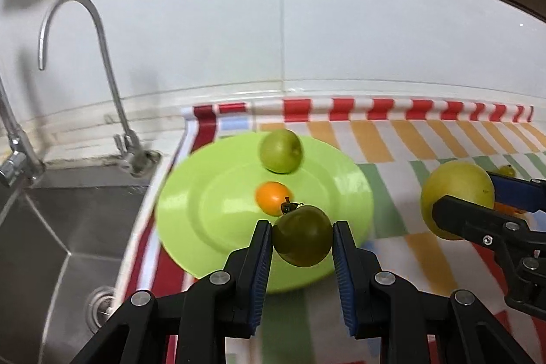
I'm curious how wide the dark green tomato near [301, 236] is. Measure in cm. Answer in JSON. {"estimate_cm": 2.7}
closest to cam between the dark green tomato near [301, 236] and the lime green plate near [207, 213]? Answer in JSON. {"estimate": "dark green tomato"}
More than 3.1 cm wide: is that true of the small fruit near [282, 148]? Answer in JSON. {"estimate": true}
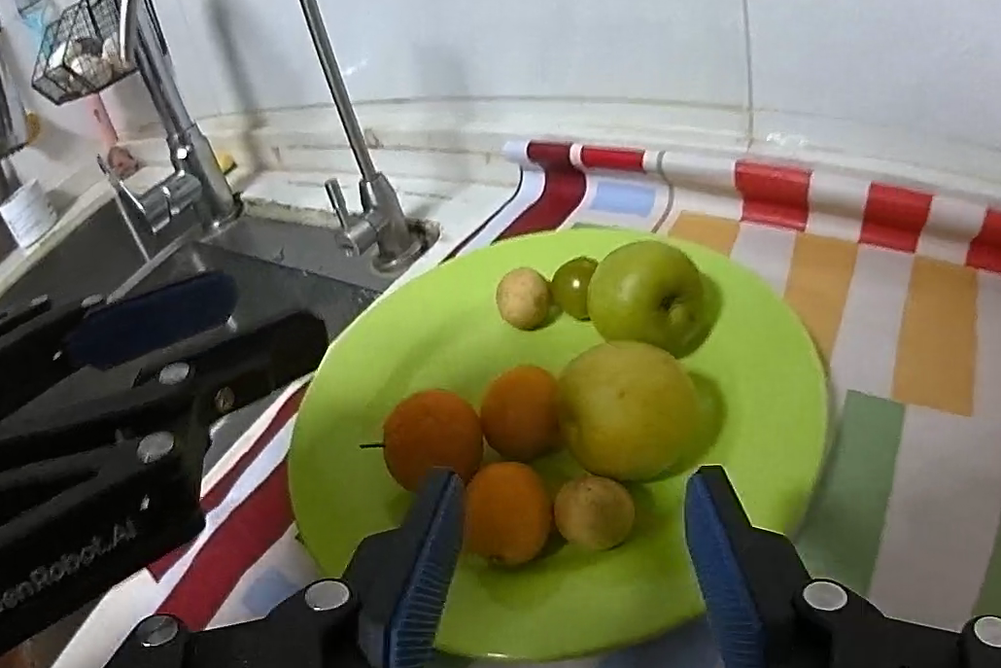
I'm curious how wide the small yellow fruit near [595, 509] is. Measure in cm. Answer in JSON. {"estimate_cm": 2.6}
closest to cam between the small yellow fruit near [595, 509] and the green tomato near [568, 285]? Answer in JSON. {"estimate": "small yellow fruit"}
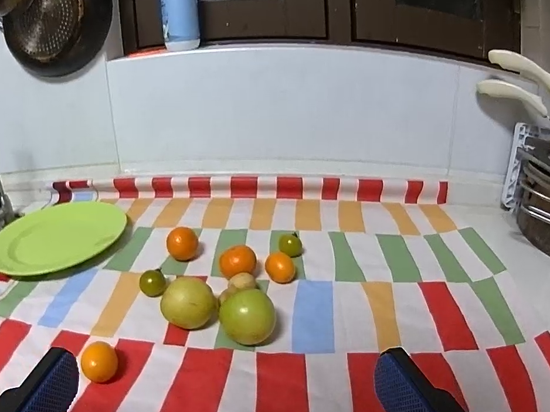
I'm curious how wide the large green fruit near [248, 316] is. Measure in cm. Answer in JSON. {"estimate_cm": 4.8}
closest to cam between the large green fruit near [248, 316] and the green plate near [60, 237]? Answer in JSON. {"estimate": "large green fruit"}
